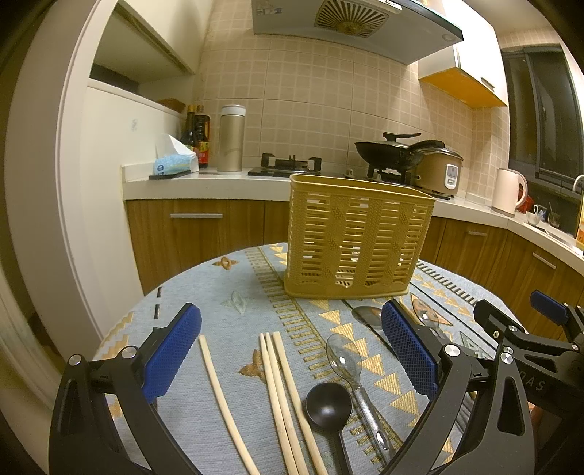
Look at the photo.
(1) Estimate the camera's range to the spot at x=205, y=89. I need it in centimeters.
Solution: 86.8 cm
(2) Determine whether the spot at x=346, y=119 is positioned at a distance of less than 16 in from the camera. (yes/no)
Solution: No
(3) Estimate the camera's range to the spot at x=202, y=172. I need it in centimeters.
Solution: 65.4 cm
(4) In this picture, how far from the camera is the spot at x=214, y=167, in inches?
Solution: 37.8 in
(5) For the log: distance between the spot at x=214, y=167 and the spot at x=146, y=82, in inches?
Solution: 26.4 in
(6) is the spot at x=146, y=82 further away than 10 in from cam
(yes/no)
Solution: Yes
